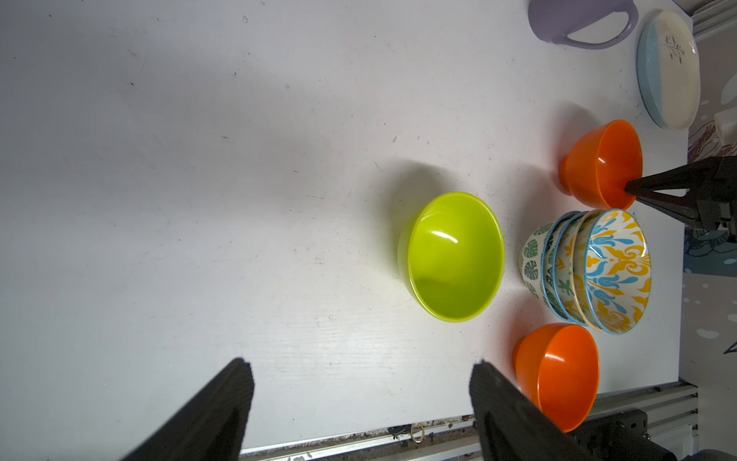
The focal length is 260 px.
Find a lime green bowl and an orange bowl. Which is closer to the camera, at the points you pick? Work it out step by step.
Lime green bowl: pixel (451, 242), depth ≈ 28.0 cm
Orange bowl: pixel (556, 356), depth ≈ 33.2 cm
Comparison: 28.0 < 33.2
Answer: lime green bowl
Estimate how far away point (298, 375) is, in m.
0.238
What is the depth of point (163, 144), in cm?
20.3
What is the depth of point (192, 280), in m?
0.209
